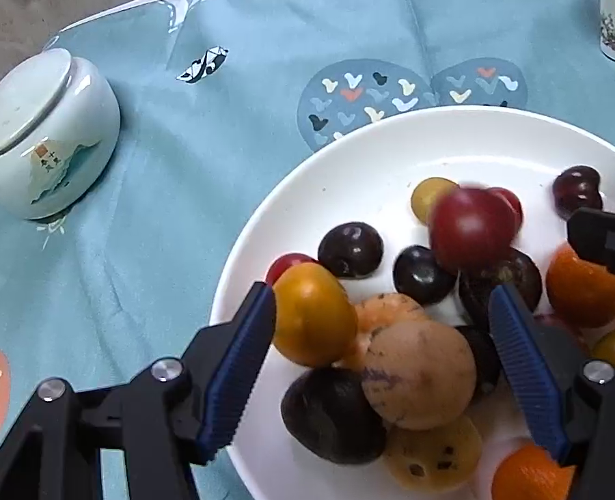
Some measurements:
measured depth of the tan round fruit at column 419, row 365: 130 mm.
real distance the tan round fruit at column 419, row 365 to the point at column 300, row 292: 52 mm.
distance between the point at column 84, row 179 and the point at column 93, row 298: 93 mm.
